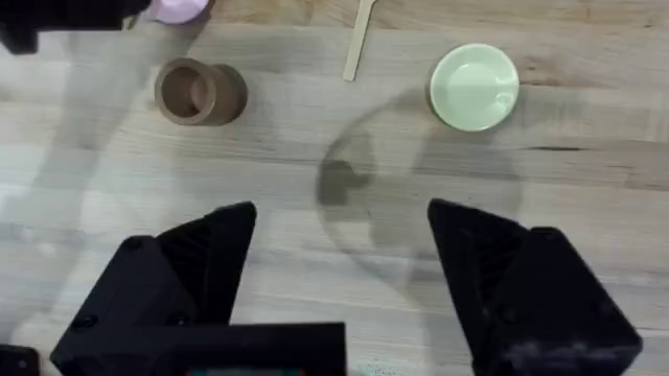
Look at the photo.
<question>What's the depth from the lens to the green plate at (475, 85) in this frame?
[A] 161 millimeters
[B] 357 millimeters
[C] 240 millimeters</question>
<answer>[B]</answer>
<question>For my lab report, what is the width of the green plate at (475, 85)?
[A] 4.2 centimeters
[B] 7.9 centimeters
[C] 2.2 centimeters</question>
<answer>[B]</answer>
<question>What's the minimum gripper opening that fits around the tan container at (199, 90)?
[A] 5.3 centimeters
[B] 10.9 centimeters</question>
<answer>[A]</answer>
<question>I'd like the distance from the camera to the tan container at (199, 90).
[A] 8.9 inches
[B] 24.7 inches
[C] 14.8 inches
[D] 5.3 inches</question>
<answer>[C]</answer>
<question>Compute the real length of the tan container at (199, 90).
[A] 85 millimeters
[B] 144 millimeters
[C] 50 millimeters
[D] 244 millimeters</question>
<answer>[A]</answer>
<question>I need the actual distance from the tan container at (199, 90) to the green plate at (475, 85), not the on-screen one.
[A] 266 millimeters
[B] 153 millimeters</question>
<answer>[A]</answer>
